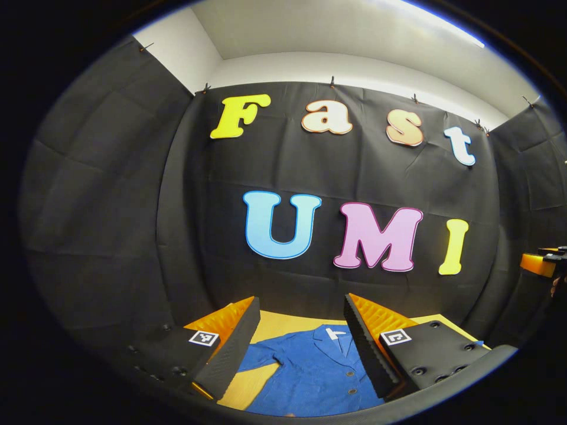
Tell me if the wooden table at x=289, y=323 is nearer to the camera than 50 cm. no
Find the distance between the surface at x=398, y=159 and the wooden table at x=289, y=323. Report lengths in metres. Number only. 0.952
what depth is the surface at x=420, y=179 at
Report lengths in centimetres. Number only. 65.4
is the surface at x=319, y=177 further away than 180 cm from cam no
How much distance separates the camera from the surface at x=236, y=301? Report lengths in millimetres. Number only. 863
